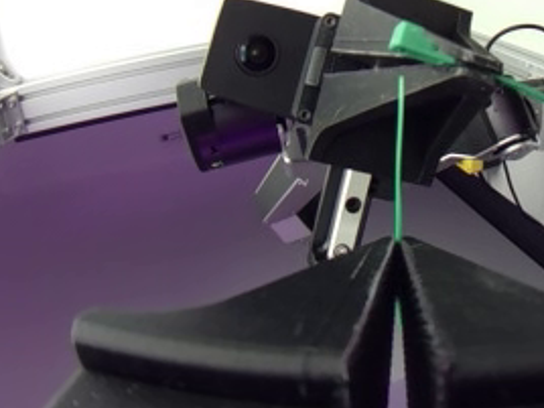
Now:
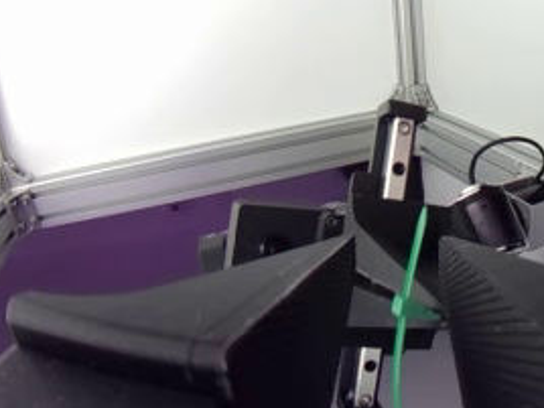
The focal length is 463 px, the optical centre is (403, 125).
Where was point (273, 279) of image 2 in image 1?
on the gripper
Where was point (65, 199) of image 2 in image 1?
[56, 101]
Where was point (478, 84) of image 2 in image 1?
out of view
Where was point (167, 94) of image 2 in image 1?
out of view
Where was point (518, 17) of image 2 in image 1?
out of view
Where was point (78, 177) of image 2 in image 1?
[69, 76]
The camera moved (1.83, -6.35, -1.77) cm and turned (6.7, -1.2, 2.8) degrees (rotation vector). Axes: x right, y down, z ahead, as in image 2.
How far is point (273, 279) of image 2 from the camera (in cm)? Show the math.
Match in image 1: it moves with the camera, so can't triangulate
Estimated depth: about 6.7 cm
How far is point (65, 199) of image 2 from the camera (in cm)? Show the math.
Match in image 1: (56, 101)
Lens distortion: too large to triangulate
Estimated depth: about 58.5 cm
